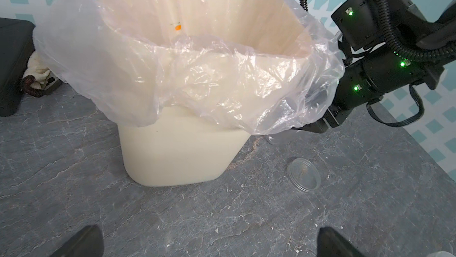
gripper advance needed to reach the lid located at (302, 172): 0.291 meters
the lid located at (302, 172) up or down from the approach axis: down
